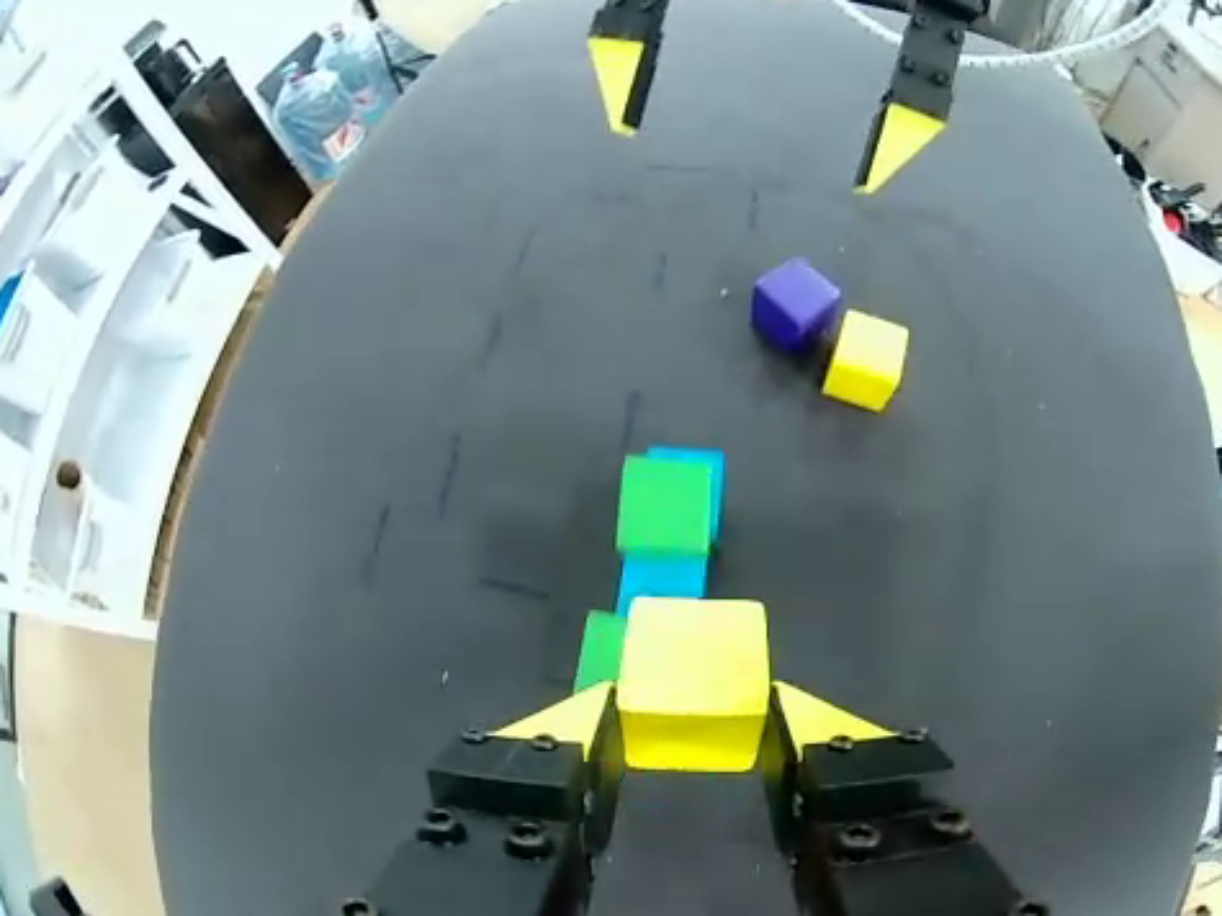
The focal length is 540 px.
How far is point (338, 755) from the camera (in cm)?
20.2
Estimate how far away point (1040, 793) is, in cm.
19.0
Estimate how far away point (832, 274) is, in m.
0.276
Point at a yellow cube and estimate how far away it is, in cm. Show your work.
Location: (693, 693)
Edges: (618, 682), (767, 687)
Apparent size = √((767 - 618)² + (687 - 682)²) = 149 px
Real size ≈ 3.0 cm
Distance = focal length × real size / apparent size = 540 × 3.0 / 149 = 10.9 cm
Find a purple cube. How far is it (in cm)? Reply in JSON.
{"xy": [796, 299], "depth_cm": 23.4}
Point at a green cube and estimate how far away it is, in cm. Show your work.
Location: (662, 518)
Edges: (663, 555), (668, 459)
Apparent size = √((668 - 663)² + (555 - 459)²) = 96 px
Real size ≈ 3.2 cm
Distance = focal length × real size / apparent size = 540 × 3.2 / 96 = 18.0 cm
